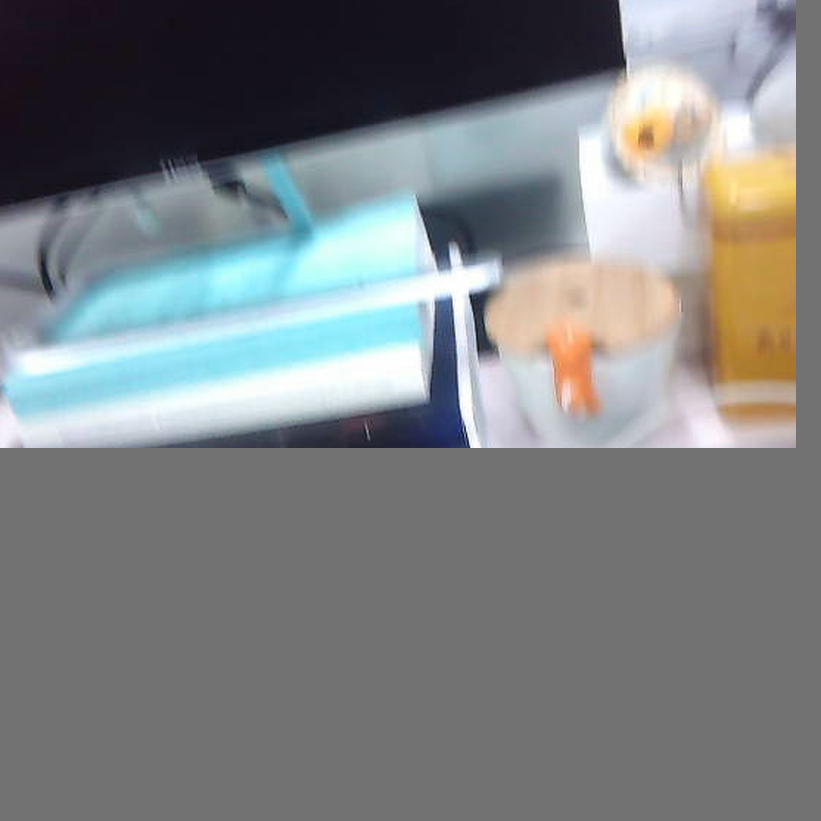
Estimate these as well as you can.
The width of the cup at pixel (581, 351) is 93 millimetres.
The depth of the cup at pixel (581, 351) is 328 millimetres.
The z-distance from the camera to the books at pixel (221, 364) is 394 millimetres.
